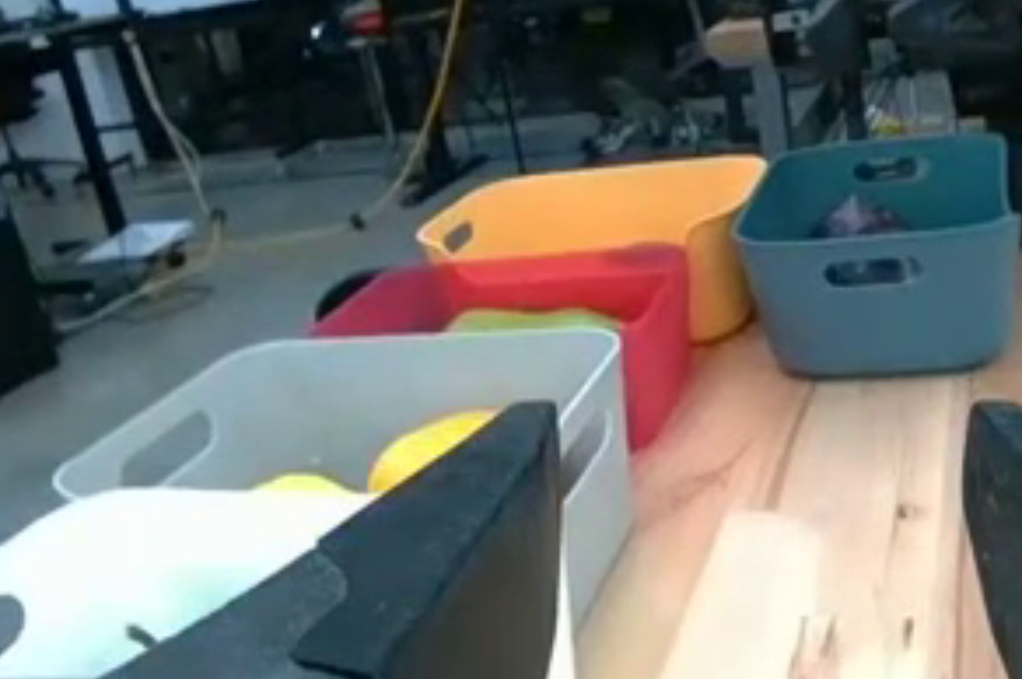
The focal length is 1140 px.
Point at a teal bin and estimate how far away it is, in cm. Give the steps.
Pixel: (876, 302)
Opposite edges: (746, 269), (1015, 247)
Size in pixels = sqrt((1015 - 746)**2 + (269 - 247)**2) = 270 px
Actual size ~ 13.1 cm
Distance = focal length * actual size / size in pixels = 1140 * 13.1 / 270 = 55.3 cm
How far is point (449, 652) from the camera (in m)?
0.070
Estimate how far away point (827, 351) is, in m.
0.576
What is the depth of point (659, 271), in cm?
63.1
